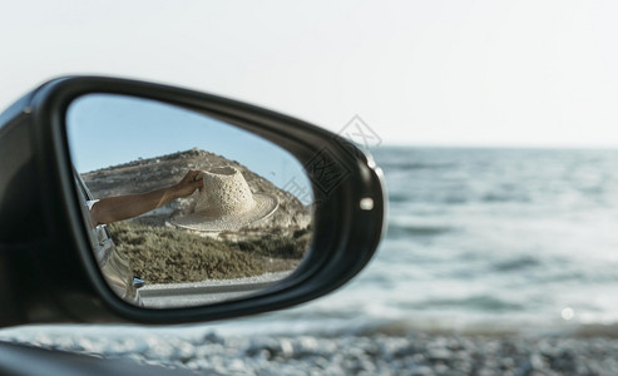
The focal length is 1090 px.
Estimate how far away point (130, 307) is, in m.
0.739
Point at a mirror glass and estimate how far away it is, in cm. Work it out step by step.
Pixel: (184, 202)
Endpoints: (67, 129), (300, 262)
Size in pixels = sqrt((300 - 67)^2 + (262 - 129)^2) = 268 px
Real size ≈ 18.0 cm
Distance = focal length * real size / size in pixels = 1090 * 18.0 / 268 = 73.2 cm
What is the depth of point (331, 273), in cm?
83.1
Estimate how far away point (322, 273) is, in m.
0.827
